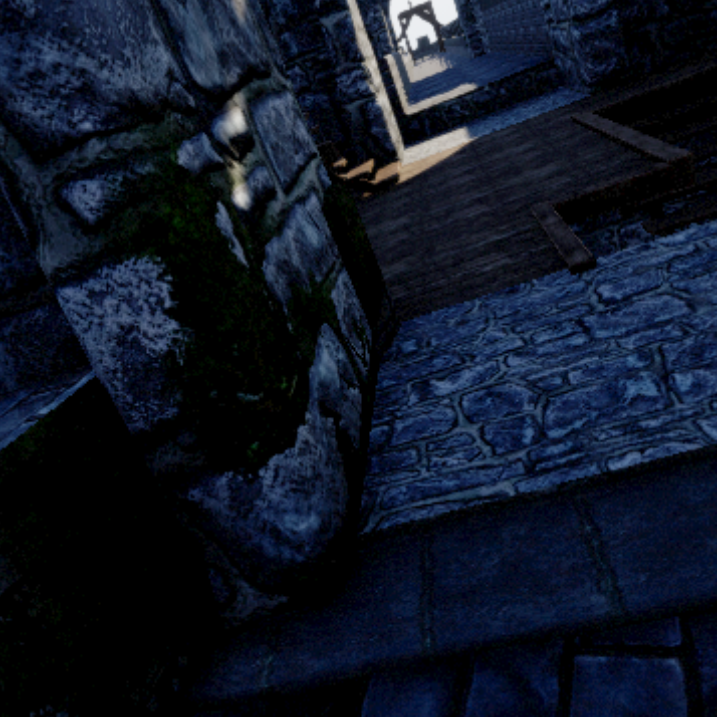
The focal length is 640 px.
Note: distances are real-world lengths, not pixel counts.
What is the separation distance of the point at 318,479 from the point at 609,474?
39.1 inches

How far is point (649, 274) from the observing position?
3404 mm

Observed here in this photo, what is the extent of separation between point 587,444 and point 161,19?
2041 millimetres

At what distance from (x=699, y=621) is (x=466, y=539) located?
74 centimetres

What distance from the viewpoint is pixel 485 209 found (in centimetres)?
566

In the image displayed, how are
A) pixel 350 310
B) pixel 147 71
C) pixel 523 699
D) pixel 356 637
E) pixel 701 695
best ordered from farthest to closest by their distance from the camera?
pixel 350 310 > pixel 356 637 > pixel 147 71 > pixel 523 699 > pixel 701 695

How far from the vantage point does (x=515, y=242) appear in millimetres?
4605

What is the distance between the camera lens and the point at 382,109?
9120 mm

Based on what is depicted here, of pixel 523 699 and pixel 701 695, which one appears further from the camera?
pixel 523 699

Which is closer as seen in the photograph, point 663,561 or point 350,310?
point 663,561

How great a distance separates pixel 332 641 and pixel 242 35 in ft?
8.35

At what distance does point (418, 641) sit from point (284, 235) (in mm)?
1567

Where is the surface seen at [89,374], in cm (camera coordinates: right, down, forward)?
(-85, 5, 205)

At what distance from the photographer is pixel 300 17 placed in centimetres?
876

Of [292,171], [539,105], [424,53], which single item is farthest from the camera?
[424,53]

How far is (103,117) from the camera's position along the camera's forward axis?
163cm

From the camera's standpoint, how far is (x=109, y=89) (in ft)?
5.36

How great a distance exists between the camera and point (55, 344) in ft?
7.02

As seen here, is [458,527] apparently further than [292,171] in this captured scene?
No

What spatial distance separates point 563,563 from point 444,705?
1.77 ft

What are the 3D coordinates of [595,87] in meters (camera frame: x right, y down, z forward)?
(3.30, -3.77, 8.75)

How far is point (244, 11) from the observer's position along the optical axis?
121 inches

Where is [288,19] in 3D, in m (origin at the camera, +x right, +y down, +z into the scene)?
(-0.96, -4.70, 8.78)
